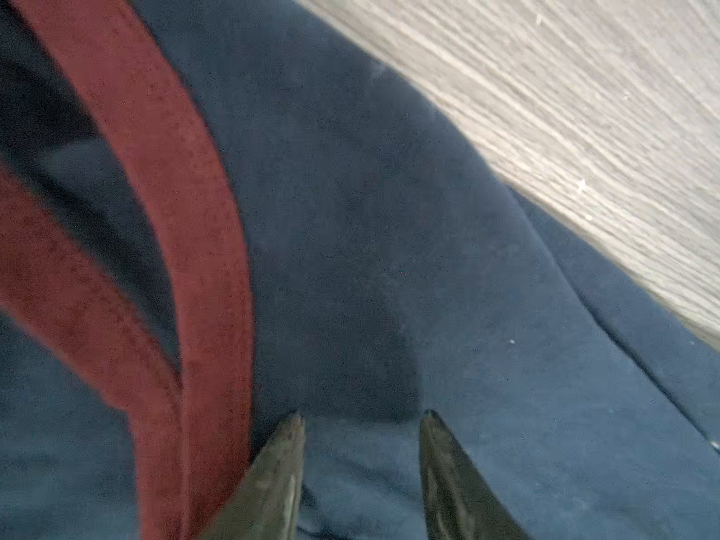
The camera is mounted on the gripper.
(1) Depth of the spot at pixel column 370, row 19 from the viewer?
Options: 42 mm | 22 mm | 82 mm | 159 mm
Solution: 82 mm
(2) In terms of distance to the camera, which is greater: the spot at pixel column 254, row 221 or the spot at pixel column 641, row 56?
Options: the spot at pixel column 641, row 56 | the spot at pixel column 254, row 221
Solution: the spot at pixel column 641, row 56
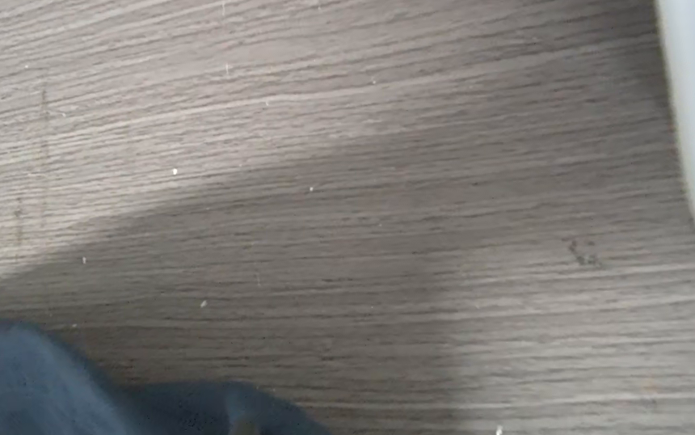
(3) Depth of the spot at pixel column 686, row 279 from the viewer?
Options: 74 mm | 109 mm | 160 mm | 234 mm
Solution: 160 mm
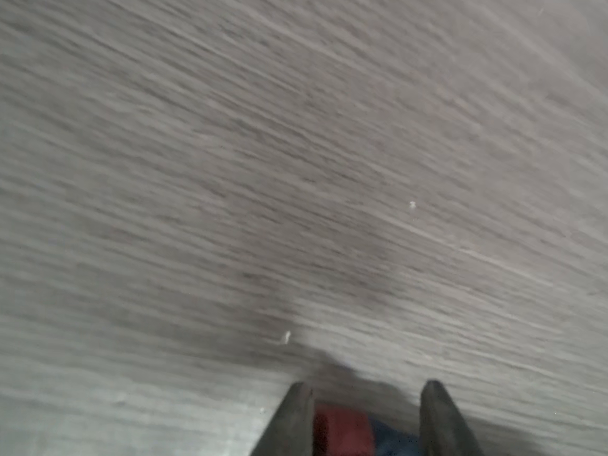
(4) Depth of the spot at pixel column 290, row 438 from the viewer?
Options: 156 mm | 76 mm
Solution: 76 mm
